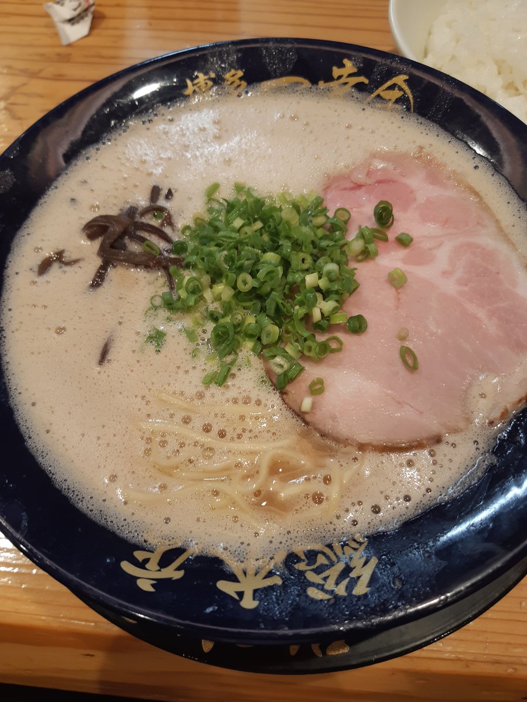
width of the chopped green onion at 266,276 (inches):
3.2
